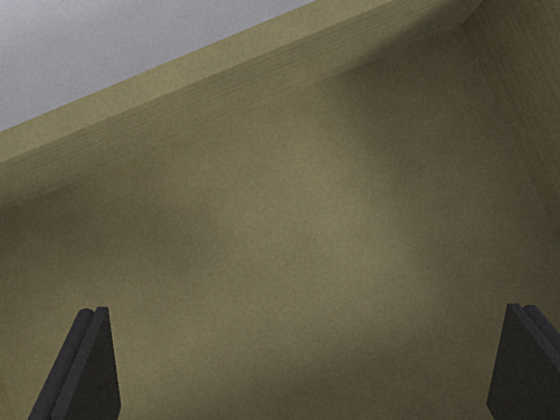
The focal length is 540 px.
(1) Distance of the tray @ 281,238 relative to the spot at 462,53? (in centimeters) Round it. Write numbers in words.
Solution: Seven centimetres.
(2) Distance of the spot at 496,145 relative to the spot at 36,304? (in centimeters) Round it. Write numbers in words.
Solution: Fourteen centimetres.
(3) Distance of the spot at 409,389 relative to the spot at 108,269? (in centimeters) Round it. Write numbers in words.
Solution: Nine centimetres.
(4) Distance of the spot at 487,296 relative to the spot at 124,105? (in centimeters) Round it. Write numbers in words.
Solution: Eleven centimetres.
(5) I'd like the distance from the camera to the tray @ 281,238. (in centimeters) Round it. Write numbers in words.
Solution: Fifteen centimetres.
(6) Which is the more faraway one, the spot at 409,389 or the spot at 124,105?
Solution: The spot at 409,389.
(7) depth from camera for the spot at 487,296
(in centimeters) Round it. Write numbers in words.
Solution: Fifteen centimetres.
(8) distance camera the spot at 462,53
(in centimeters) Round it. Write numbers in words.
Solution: Sixteen centimetres.
